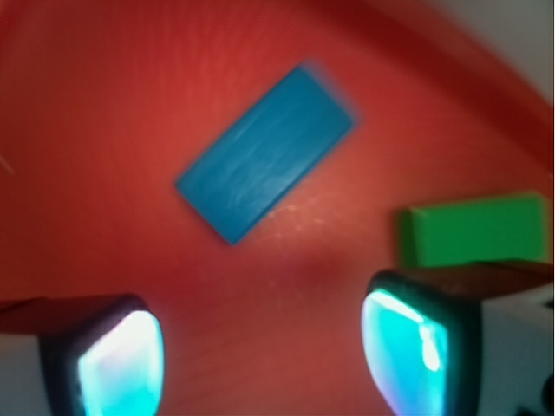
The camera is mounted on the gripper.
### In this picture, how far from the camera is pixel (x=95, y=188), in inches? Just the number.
4.3

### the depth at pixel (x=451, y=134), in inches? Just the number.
4.7

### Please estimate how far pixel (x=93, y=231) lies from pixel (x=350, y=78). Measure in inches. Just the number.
4.7

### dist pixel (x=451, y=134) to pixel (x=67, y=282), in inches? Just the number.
6.7

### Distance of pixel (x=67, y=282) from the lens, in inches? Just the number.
4.2

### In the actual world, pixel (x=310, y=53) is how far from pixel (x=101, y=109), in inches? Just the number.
3.4

